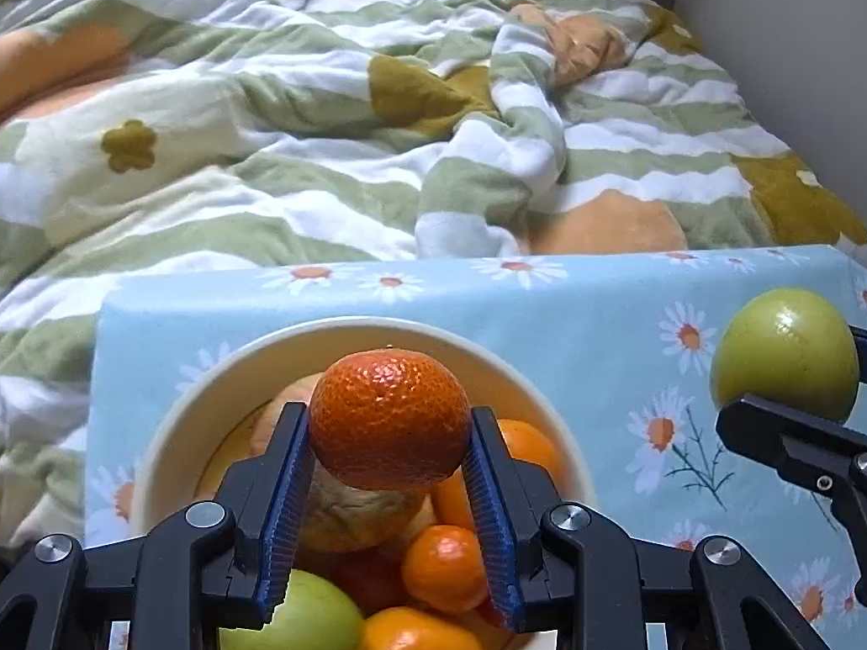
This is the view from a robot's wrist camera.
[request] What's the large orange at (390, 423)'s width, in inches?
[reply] about 1.3 in
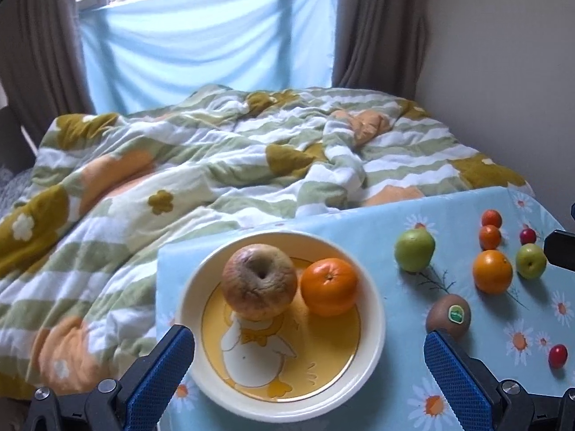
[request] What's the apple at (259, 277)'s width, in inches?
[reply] about 2.7 in
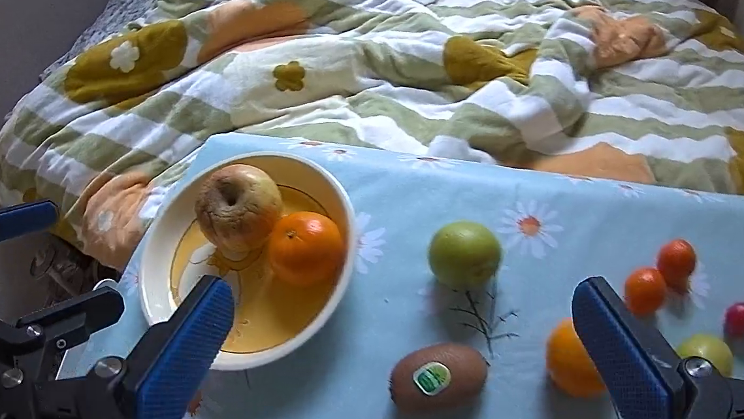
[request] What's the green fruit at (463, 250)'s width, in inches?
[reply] about 2.0 in
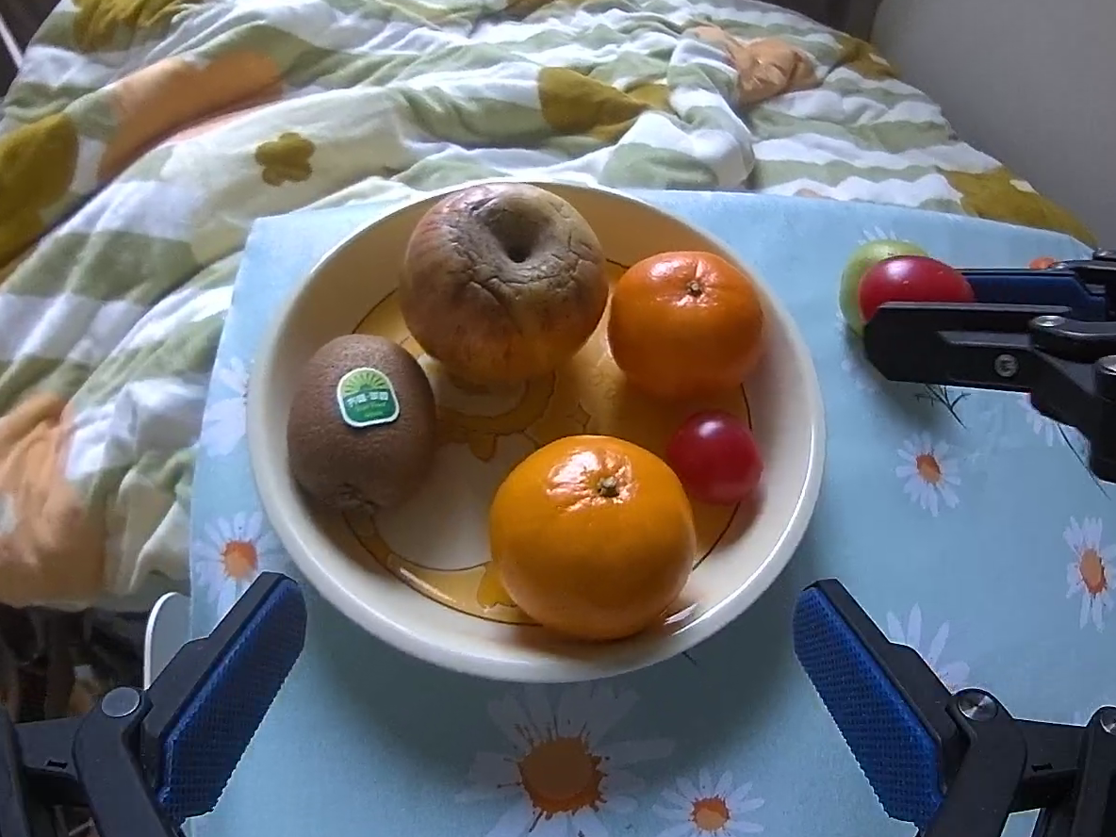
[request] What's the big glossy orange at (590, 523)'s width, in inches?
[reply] about 2.1 in
